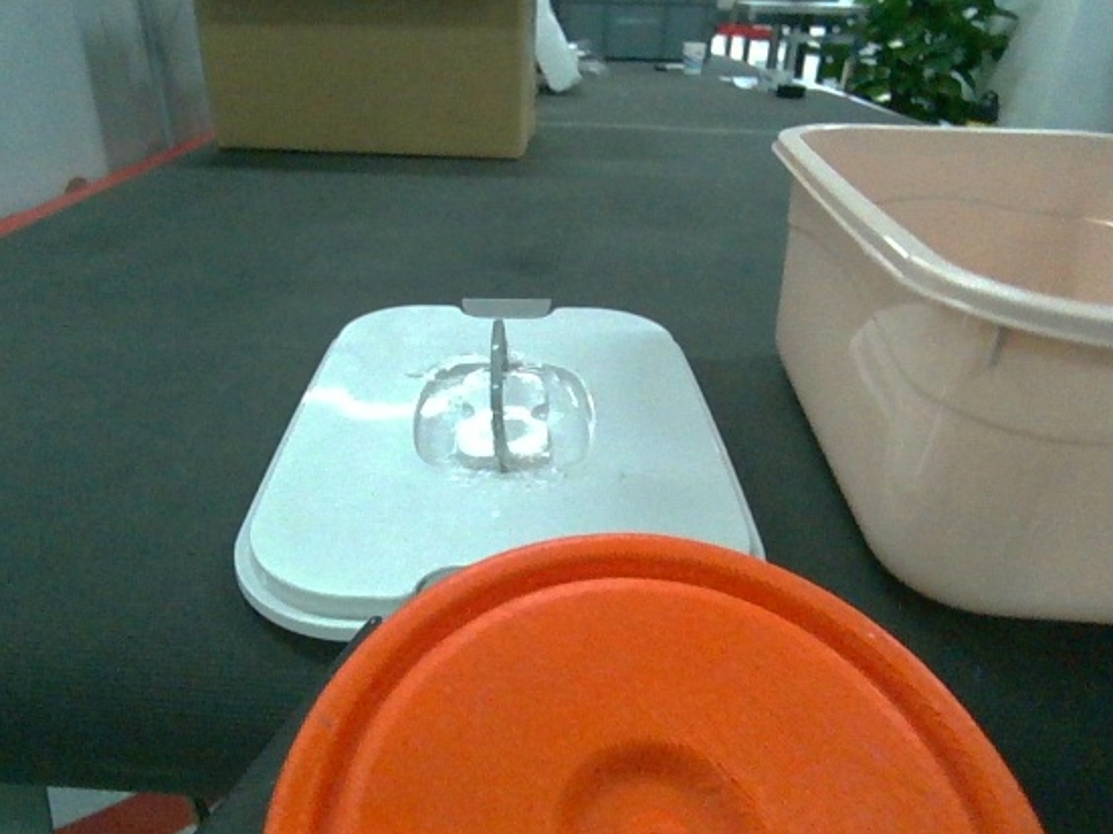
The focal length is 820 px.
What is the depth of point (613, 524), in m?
0.385
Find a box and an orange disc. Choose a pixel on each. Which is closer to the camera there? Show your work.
Box: at (954, 320), depth ≈ 26.5 cm
Orange disc: at (613, 736), depth ≈ 7.2 cm
Compare the depths: 7.2 < 26.5
Answer: orange disc
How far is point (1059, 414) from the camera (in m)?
0.261
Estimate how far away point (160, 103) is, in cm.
125.6
